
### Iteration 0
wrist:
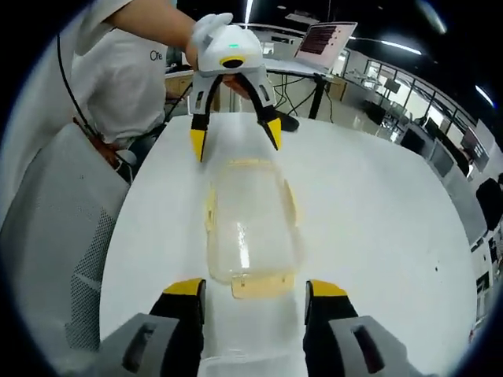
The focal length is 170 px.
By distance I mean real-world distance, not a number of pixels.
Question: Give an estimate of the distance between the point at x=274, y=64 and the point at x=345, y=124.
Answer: 111.7 inches

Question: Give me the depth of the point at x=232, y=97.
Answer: 67.2 inches

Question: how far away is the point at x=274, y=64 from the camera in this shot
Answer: 16.9 inches

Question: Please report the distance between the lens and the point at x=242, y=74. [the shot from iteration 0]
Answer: 7.6 inches

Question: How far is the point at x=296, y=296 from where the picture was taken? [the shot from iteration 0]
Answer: 5.8 inches


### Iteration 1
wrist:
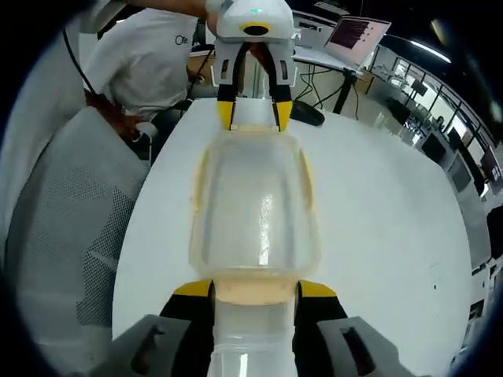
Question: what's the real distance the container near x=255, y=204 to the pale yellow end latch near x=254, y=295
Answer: 4.3 inches


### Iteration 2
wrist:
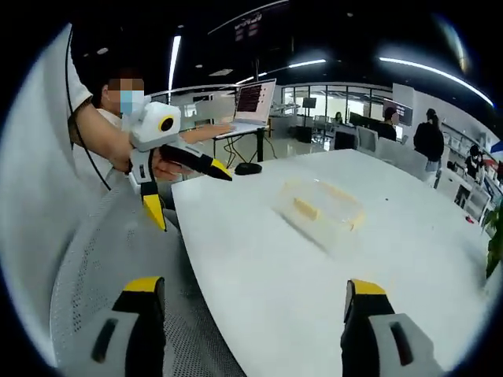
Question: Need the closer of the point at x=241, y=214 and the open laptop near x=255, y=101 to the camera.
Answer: the point at x=241, y=214

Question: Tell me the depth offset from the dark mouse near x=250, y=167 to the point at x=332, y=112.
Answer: 162.7 inches

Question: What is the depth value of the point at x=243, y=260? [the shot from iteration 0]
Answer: 6.8 inches

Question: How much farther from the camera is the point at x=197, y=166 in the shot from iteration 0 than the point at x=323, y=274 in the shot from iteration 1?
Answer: 3.9 inches

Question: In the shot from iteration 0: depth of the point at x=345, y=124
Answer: 101.5 inches

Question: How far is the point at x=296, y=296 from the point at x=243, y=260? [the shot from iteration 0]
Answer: 2.9 inches

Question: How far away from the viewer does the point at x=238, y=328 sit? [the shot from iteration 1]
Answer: 5.3 inches

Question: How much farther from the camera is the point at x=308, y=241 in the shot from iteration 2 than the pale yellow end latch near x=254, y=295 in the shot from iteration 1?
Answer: 8.0 inches

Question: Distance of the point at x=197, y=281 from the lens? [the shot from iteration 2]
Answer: 9.4 inches

